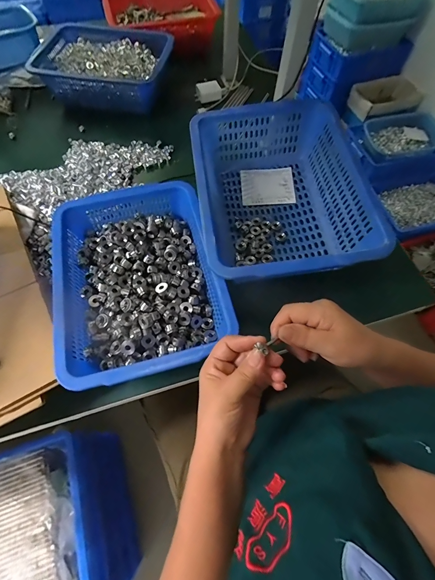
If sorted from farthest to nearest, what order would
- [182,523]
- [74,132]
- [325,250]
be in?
1. [74,132]
2. [325,250]
3. [182,523]

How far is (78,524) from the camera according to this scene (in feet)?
1.991

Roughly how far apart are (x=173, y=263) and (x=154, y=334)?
0.119 metres

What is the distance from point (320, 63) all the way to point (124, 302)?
1.933 m

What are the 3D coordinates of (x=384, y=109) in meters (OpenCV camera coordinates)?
(0.791, -0.856, 1.325)

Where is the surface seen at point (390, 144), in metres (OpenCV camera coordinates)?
(0.865, -0.725, 1.398)

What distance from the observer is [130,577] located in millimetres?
802

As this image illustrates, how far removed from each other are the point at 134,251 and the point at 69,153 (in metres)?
0.395

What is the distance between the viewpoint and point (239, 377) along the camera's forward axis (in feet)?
0.928

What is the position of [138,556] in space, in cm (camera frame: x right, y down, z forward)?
(-25.0, 83.9, 88.4)

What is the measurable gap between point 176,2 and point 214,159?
810mm

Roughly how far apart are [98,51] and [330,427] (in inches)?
38.45

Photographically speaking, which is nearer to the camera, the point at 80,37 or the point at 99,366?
the point at 99,366

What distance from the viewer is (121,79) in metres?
0.665

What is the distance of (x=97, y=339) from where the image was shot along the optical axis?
1.325 feet

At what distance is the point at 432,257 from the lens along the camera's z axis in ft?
4.177

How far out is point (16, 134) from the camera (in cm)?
68.6

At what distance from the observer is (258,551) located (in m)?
0.205

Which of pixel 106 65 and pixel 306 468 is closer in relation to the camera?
pixel 306 468

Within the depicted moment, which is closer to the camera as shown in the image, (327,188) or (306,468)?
(306,468)

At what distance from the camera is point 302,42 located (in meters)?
0.492

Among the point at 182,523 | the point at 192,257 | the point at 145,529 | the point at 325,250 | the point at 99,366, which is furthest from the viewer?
the point at 145,529

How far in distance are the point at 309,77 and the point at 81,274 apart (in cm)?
201.2
